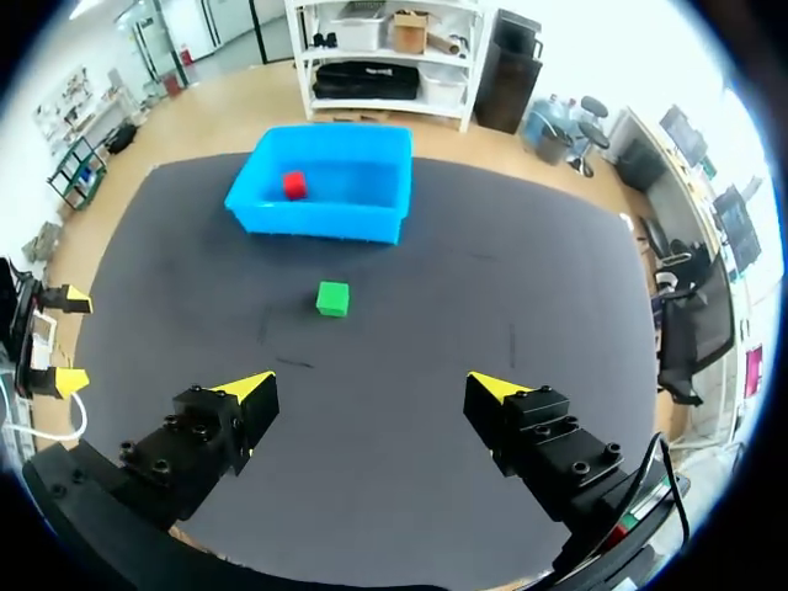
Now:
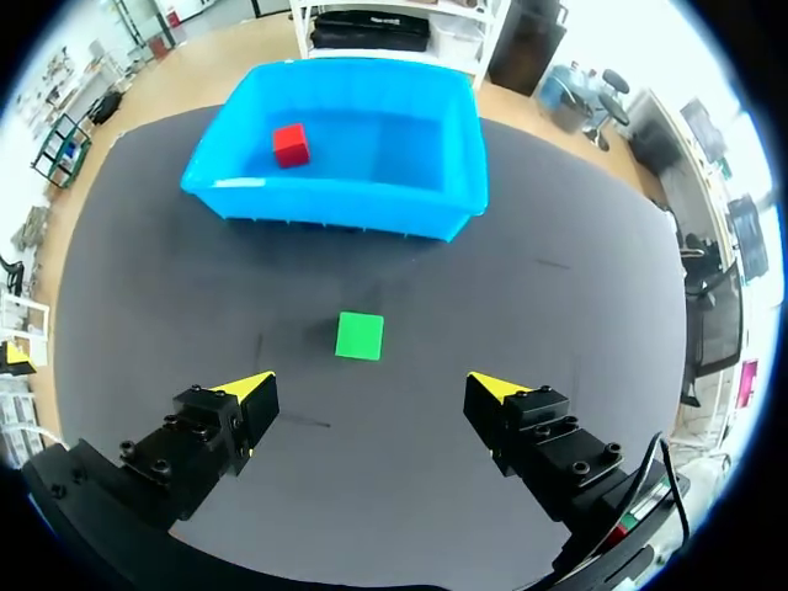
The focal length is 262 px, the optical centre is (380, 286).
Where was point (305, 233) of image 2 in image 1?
[304, 242]
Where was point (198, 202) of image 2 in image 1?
[231, 218]
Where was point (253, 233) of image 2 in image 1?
[269, 242]
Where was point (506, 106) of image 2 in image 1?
[491, 145]
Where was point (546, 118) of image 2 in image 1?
[530, 153]
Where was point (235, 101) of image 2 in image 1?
[258, 152]
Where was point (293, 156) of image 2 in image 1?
[296, 193]
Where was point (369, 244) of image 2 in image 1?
[345, 248]
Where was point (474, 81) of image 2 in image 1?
[461, 125]
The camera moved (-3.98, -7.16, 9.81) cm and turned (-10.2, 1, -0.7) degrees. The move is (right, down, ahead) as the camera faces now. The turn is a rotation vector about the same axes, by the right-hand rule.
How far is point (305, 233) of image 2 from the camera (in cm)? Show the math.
In image 1: (304, 242)
Lens distortion: small
Without the rotation = (304, 242) rotated by (10.2, -1, 0.7) degrees = (296, 191)
Shift in y = 191 - 233 = -42 px
Pixels from centre = 191 - 286 = -95 px
Depth = (focal length * move down - pixels from centre * move ahead) / shift = (262 * (-7.16) - (-95) * 9.81) / (-42) = (-1875.92 - (-931.95)) / (-42) = -943.97 / (-42) = 22.5 cm
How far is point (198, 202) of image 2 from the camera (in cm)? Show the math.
In image 1: (231, 218)
Lens distortion: too large to triangulate
Depth by eye ≈ 21.9 cm
